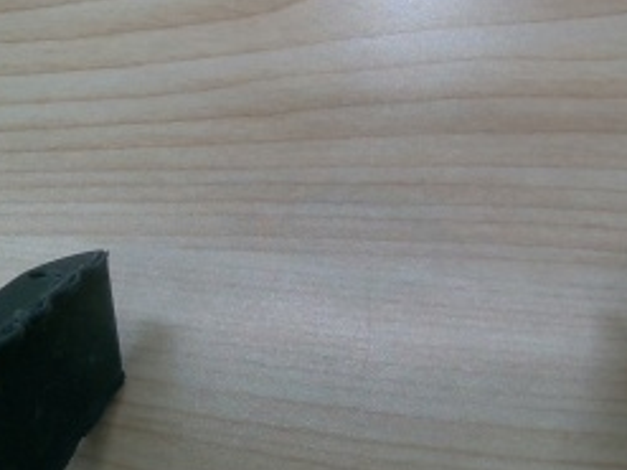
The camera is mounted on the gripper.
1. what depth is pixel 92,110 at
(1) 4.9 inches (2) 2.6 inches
1
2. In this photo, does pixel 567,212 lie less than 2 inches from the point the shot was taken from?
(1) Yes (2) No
2
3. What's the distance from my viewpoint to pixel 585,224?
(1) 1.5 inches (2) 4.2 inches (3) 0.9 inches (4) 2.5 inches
2
